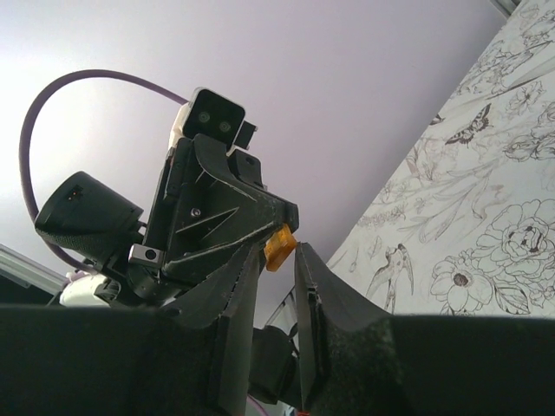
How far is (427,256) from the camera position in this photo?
1.578ft

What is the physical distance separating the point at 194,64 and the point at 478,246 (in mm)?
610

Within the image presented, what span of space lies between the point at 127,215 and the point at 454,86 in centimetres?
73.1

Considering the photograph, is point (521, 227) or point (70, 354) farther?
point (521, 227)

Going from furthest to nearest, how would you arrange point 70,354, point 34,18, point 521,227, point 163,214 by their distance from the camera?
point 34,18 > point 521,227 > point 163,214 > point 70,354

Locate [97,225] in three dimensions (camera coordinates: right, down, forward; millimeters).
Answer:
(-139, 12, 257)

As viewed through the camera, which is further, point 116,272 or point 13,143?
point 13,143

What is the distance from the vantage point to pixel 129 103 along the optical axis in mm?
707

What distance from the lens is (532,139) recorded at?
436mm

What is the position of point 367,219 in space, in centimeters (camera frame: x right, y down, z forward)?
(17.9, 2.0, 70.2)

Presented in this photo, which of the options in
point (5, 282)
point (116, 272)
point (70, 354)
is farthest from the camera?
point (5, 282)

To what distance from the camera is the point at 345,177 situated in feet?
2.558

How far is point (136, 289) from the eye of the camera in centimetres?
29.3

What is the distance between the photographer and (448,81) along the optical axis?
0.725 m

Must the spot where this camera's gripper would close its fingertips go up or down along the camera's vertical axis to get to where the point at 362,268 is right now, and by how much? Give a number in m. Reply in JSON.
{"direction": "down", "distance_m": 0.087}

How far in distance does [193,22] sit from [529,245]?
676 mm

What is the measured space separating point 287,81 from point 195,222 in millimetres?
590

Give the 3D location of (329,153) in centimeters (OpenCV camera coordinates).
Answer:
(11.1, -12.6, 76.2)

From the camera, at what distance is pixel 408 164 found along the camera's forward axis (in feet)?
2.228

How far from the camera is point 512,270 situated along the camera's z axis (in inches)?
14.06

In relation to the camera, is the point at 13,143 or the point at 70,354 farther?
the point at 13,143

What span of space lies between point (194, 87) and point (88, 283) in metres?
0.474

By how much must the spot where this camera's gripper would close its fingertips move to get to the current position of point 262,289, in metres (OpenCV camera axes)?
(-0.041, 0.189, 0.734)

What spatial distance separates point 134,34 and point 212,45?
0.503 ft

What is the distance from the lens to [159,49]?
2.242 ft

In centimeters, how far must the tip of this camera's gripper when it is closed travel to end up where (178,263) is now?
6.1

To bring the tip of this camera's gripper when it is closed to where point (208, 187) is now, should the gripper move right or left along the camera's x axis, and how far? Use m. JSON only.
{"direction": "left", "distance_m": 0.040}
